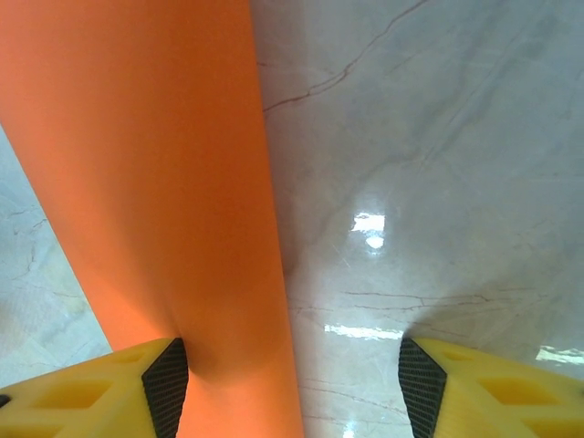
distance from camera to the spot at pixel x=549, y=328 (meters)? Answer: 0.074 m
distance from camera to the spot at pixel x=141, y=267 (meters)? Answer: 0.092 m
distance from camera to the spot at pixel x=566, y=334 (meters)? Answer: 0.074 m
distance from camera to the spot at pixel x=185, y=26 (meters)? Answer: 0.061 m
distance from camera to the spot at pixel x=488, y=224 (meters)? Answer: 0.068 m
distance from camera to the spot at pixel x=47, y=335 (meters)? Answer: 0.171 m
